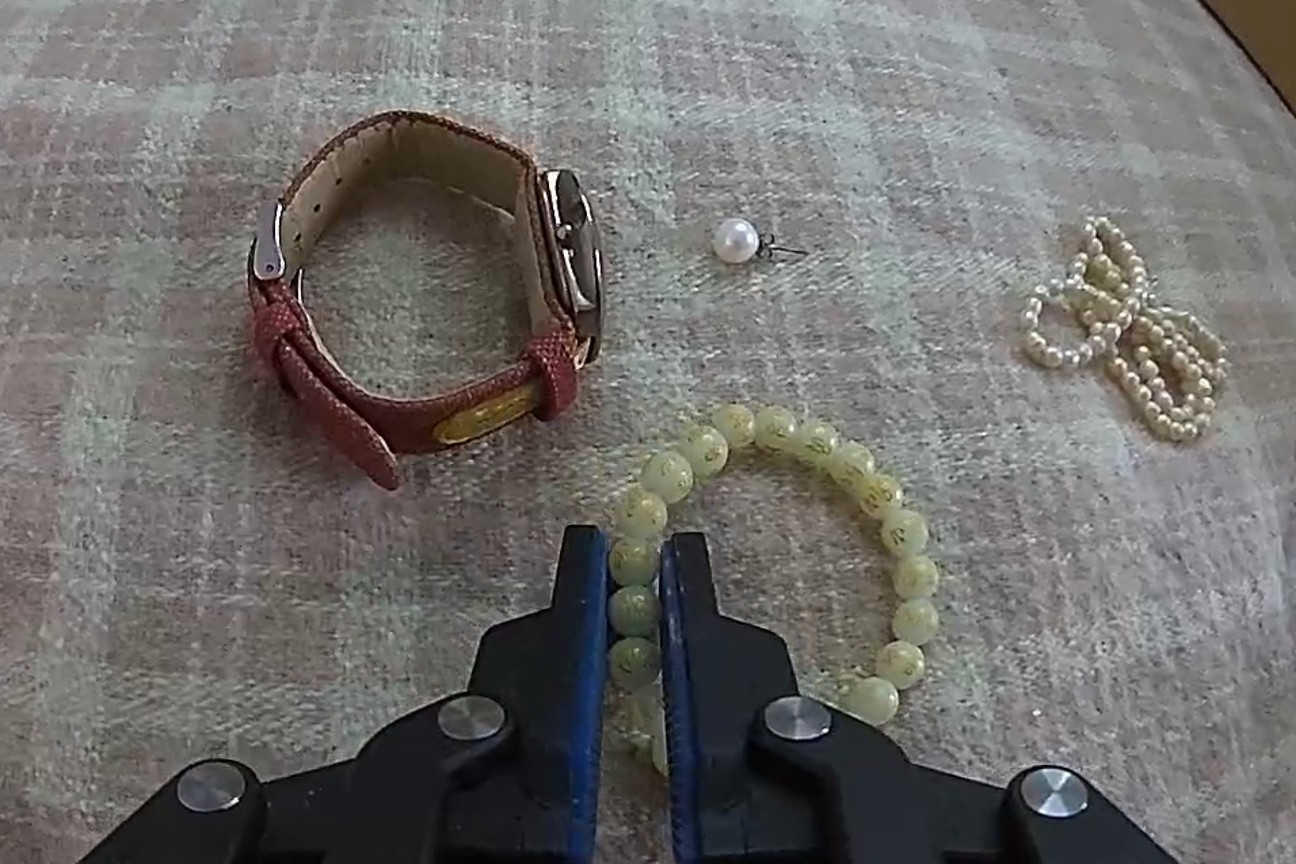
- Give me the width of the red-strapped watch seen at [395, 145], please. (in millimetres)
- I'd put it at 57 millimetres.
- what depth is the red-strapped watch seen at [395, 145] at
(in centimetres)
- 14.3 centimetres, roughly.
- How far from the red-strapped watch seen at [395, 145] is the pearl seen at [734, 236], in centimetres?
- 6.4 centimetres or so.
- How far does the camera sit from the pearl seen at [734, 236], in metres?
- That's 0.155 metres.
